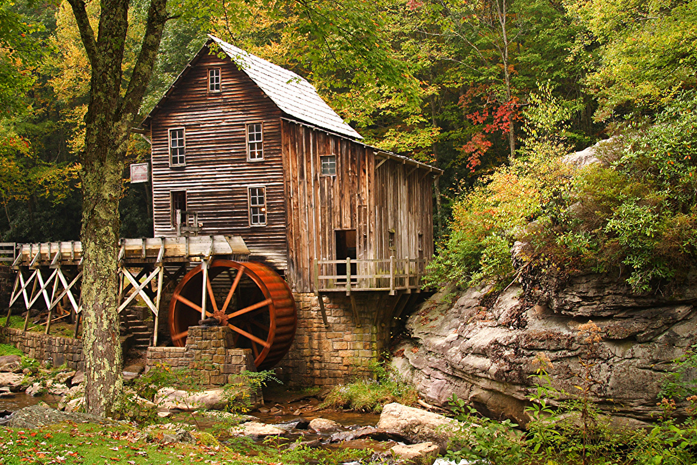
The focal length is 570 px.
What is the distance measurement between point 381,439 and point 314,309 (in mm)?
5422

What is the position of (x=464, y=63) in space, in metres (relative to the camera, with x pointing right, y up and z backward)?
(4.36, 6.35, -21.38)

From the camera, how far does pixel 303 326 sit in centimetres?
1550

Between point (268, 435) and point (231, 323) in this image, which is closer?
point (268, 435)

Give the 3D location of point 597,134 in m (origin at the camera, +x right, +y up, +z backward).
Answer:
(9.24, 3.64, -20.98)

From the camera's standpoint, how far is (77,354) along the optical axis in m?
16.8

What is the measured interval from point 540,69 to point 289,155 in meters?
10.7

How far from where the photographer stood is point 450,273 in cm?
1462

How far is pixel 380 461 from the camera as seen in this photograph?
8798mm

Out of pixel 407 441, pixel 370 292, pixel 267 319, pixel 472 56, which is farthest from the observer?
pixel 472 56

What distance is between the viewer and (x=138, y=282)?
61.7 ft

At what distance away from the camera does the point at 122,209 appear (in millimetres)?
27114

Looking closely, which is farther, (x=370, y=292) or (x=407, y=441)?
(x=370, y=292)

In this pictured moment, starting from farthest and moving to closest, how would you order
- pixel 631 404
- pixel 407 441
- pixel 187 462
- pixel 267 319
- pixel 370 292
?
pixel 267 319
pixel 370 292
pixel 407 441
pixel 631 404
pixel 187 462

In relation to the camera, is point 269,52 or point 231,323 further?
point 269,52

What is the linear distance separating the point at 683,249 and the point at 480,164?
13.3 meters

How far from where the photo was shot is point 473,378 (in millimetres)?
10949

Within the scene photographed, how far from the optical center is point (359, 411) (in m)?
13.2

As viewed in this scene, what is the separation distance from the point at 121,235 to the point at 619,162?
2211 cm

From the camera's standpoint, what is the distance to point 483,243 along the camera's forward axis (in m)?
13.4

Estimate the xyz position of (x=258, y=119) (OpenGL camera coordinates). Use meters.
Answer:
(-2.60, 3.24, -16.43)

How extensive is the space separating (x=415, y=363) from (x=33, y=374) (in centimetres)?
1100

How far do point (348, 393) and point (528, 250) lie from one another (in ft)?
19.1
